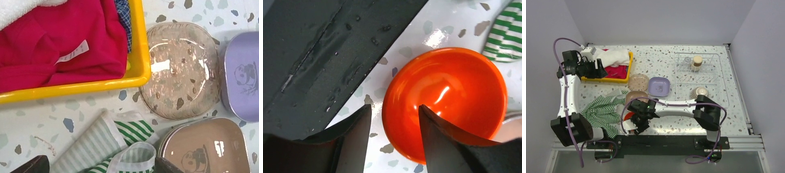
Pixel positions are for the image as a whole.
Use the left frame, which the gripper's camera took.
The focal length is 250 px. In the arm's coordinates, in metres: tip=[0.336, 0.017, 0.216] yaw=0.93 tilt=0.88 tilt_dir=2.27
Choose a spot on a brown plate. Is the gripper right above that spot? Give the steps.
Brown plate: pixel (209, 165)
Where the gripper would land: (68, 138)
Offset right in the picture ≈ 0.221 m
Offset up in the picture ≈ -0.046 m
Picture right, in the arm's axes = (cos(yaw), sin(yaw)) = (cos(0.93), sin(0.93)) = (0.598, 0.802)
Picture up, in the arm's axes = (-sin(yaw), cos(yaw)) = (-0.802, 0.598)
Move = offset right * picture right + offset up * picture up = 0.221 * (0.598, 0.802) + (-0.046) * (-0.802, 0.598) = (0.169, 0.150) m
Target = tip + move = (0.336, 0.017) + (0.169, 0.150) = (0.505, 0.167) m
Length of the move = sqrt(0.169^2 + 0.150^2) = 0.226 m
Lined up (within 0.02 m)? 0.226 >= 0.02, so no
